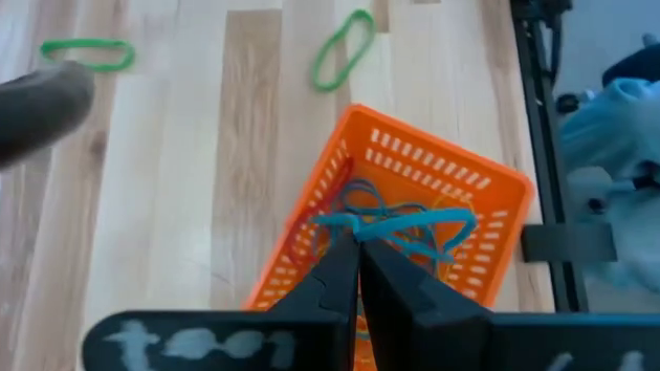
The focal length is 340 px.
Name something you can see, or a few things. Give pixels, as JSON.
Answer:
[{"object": "blue rubber band", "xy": [396, 219]}]

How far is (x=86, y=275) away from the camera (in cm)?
23.8

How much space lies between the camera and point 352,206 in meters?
0.24

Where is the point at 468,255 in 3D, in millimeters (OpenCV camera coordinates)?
(85, 43, 207)

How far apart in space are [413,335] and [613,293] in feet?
0.77

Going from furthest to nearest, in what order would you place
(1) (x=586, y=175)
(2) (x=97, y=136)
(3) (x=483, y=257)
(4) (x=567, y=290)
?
(2) (x=97, y=136), (1) (x=586, y=175), (4) (x=567, y=290), (3) (x=483, y=257)

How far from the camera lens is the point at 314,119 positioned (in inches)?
10.13

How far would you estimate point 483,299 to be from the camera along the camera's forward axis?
0.568 ft

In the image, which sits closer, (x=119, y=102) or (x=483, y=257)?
(x=483, y=257)

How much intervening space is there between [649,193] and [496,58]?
143 millimetres

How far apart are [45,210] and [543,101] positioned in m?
0.38

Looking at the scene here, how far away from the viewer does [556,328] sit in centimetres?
3.6

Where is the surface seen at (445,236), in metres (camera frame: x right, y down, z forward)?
(0.077, 0.034, 0.225)

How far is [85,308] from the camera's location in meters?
0.23

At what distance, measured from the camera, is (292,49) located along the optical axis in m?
0.27

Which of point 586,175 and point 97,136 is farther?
point 97,136

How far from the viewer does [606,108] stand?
0.24 m

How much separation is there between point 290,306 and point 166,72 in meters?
0.27
